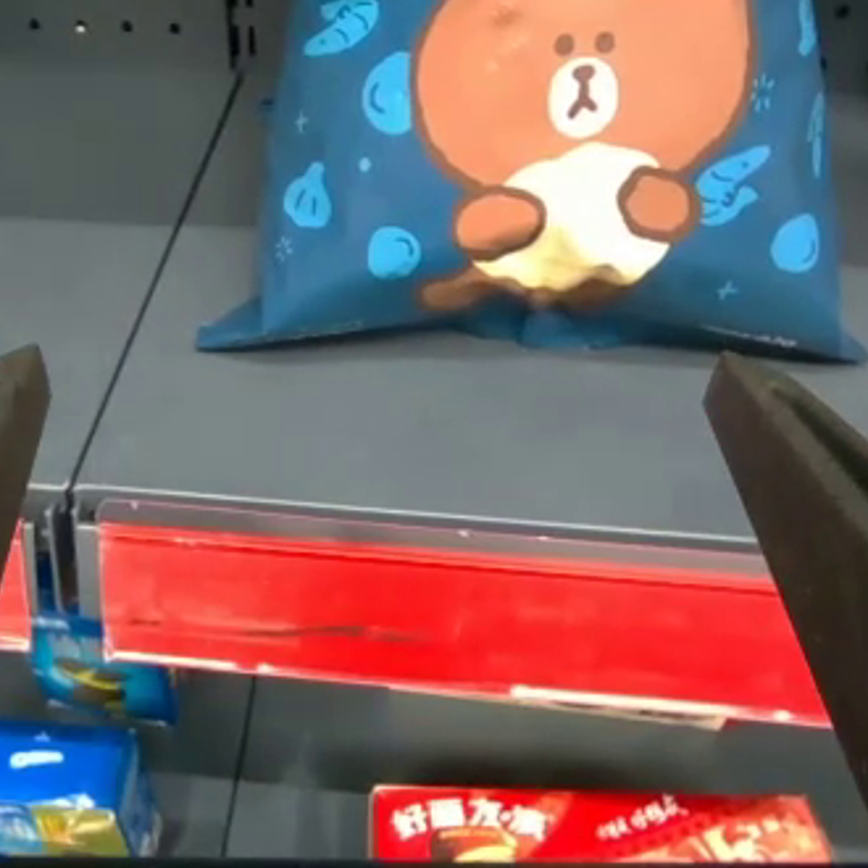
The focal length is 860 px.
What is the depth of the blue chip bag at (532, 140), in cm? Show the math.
Real size ≈ 15.5 cm
Edges: (270, 136), (825, 146)
Size in the image = sqrt((825 - 270)^2 + (146 - 136)^2) = 555 px
Distance = focal length * real size / size in the image = 860 * 15.5 / 555 = 24.0 cm
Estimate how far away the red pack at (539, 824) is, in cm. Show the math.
Real size ≈ 23.6 cm
Edges: (372, 824), (816, 824)
Size in the image = 816 - 372 = 444 px
Distance = focal length * real size / size in the image = 860 * 23.6 / 444 = 45.7 cm
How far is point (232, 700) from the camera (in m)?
0.626
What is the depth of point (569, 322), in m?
0.267
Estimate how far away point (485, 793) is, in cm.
47.3
